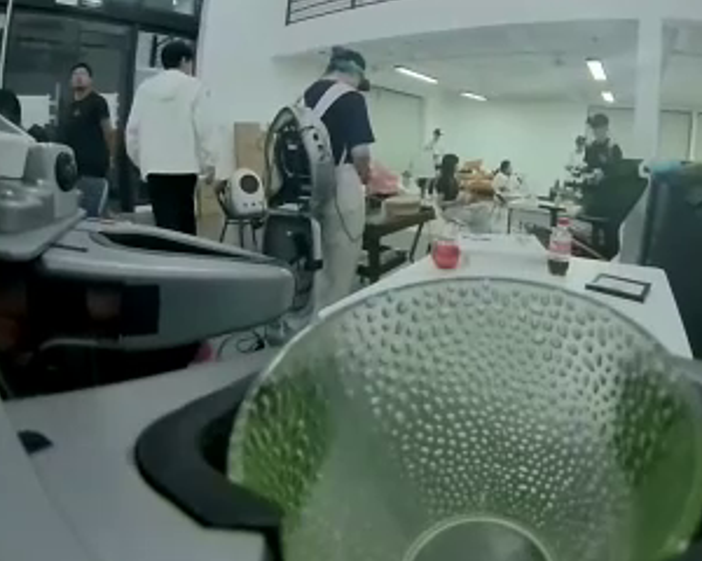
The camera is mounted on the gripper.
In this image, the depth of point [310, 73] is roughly 233 in.
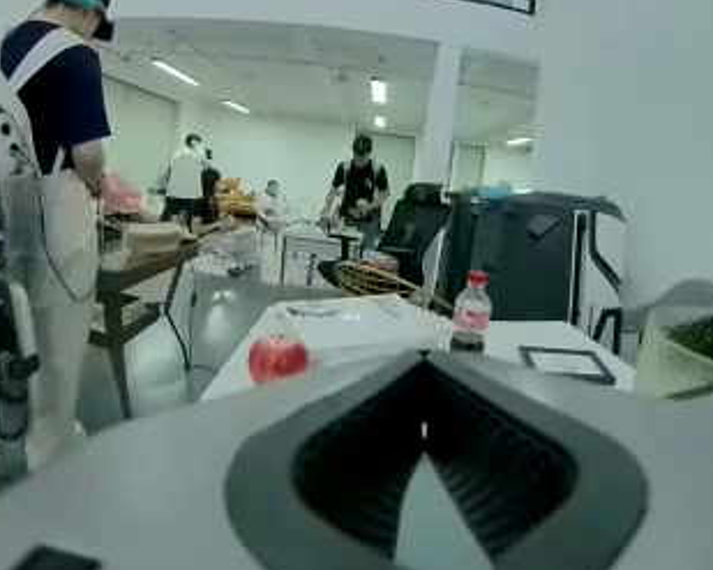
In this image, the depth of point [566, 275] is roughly 52 in.
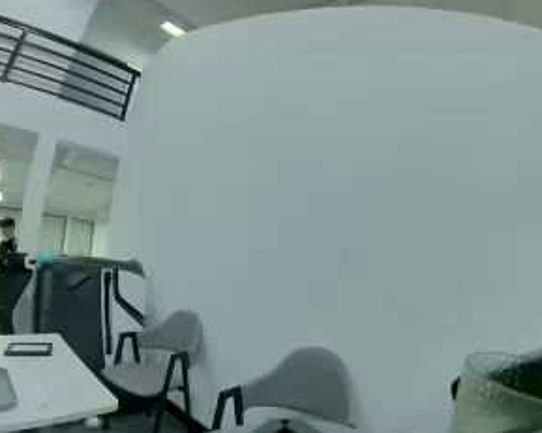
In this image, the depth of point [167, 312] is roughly 73 in.
